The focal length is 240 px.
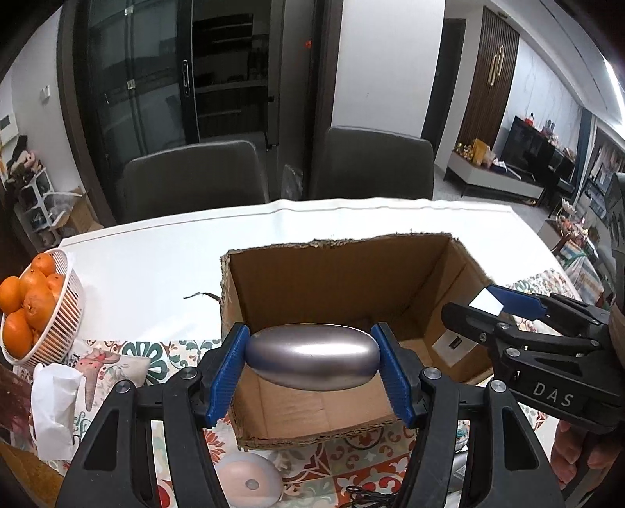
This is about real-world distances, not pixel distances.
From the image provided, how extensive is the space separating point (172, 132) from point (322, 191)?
3.346ft

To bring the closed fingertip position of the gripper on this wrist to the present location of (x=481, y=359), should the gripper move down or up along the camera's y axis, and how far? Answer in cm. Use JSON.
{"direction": "down", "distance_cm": 5.9}

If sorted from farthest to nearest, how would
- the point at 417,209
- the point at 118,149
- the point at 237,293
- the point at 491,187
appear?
the point at 491,187 → the point at 118,149 → the point at 417,209 → the point at 237,293

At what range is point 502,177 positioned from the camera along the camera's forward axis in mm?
1914

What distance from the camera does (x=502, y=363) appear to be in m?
0.07

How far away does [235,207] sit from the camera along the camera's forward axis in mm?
474

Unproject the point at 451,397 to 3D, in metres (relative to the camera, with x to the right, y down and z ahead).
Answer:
(0.046, 0.043, 0.059)

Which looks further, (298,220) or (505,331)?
(298,220)

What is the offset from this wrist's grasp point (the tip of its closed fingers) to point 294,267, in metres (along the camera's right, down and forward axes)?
(-0.013, -0.033, 0.078)

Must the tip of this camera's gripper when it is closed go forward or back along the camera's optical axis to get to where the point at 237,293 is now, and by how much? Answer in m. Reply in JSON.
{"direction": "forward", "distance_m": 0.080}

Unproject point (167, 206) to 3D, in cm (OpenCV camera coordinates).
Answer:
(-33.4, -14.0, 48.0)

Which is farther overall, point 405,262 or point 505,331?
point 405,262

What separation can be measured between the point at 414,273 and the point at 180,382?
249 millimetres

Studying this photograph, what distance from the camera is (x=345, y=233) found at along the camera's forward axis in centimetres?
44.1

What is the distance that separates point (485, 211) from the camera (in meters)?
0.56

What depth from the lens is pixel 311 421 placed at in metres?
0.22

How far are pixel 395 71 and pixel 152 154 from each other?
1201 millimetres

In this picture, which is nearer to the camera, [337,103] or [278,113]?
[337,103]

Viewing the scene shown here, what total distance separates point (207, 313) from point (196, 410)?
0.27 metres

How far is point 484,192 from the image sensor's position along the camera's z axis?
2073mm

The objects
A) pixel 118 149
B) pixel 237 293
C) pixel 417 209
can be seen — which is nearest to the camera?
pixel 237 293

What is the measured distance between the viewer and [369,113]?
107.5 cm

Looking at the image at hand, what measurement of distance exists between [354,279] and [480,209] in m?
0.59

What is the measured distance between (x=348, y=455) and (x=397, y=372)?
20.5 cm

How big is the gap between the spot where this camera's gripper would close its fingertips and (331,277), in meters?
0.10

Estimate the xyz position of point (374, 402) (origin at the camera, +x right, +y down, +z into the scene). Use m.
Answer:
(0.073, 0.155, 0.235)

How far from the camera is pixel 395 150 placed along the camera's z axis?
2.049 feet
